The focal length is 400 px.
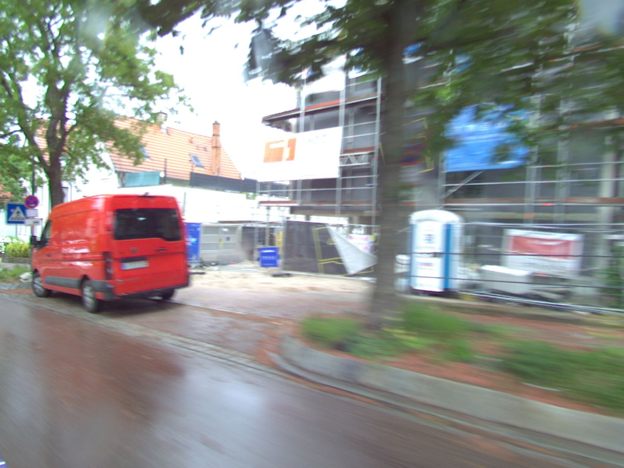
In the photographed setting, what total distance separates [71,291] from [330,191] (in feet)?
37.5

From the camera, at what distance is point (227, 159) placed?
114ft

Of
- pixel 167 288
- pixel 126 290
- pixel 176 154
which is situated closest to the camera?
pixel 126 290

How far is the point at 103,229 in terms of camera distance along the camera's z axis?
7506 millimetres

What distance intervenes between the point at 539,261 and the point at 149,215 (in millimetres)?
9146

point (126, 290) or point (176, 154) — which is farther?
point (176, 154)

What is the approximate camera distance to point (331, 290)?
11496 mm

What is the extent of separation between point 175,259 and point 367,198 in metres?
9.81

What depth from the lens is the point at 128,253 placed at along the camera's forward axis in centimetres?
773

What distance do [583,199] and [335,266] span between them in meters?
7.24

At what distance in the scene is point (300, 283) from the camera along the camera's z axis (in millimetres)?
12686

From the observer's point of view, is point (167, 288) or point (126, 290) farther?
point (167, 288)

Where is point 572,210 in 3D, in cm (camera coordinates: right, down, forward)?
(767, -68, 1245)

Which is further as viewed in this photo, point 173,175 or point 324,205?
point 173,175

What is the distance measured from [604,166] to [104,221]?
13199mm

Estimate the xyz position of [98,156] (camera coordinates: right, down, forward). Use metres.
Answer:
(-8.21, -2.90, 14.70)

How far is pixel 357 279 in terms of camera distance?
13768 millimetres

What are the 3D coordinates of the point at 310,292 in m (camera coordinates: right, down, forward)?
(-0.04, 1.52, 10.63)

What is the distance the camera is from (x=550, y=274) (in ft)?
39.2

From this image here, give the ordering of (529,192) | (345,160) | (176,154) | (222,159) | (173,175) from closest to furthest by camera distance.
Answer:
(529,192) < (345,160) < (173,175) < (176,154) < (222,159)

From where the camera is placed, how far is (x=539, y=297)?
10217 mm

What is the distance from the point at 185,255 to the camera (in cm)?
879

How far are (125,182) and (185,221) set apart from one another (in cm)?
1864
